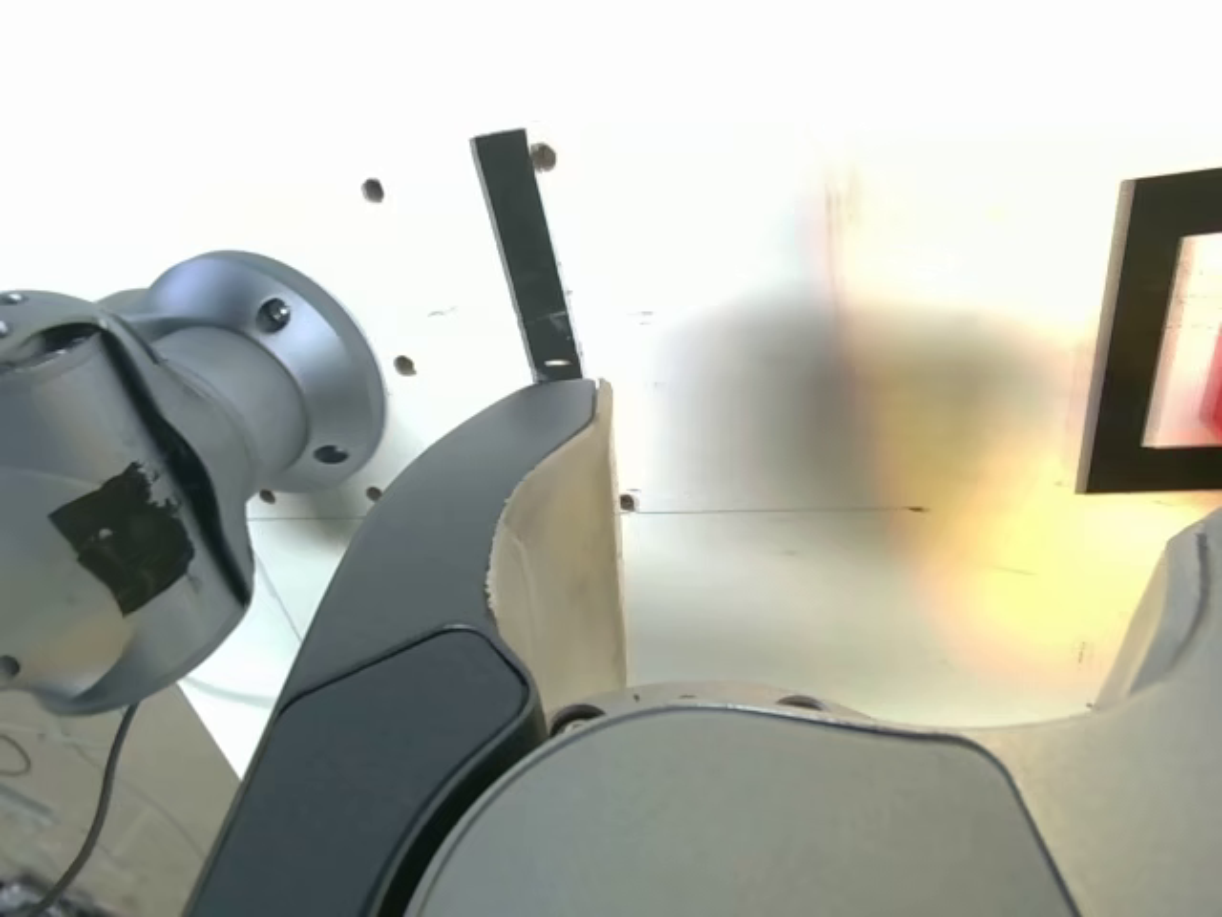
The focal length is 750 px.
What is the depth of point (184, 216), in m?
0.283
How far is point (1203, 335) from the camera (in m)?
0.224
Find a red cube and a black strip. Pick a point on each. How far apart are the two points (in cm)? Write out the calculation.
Red cube: pixel (1211, 381), depth ≈ 23.1 cm
Black strip: pixel (527, 251), depth ≈ 25.9 cm
Offset across the image ≈ 22.2 cm
Depth offset = 25.9 − 23.1 = 2.8 cm
Distance = √(offset across the image² + depth offset²) = √(22.2² + 2.8²) = 22.4 cm
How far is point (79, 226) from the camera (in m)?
0.296
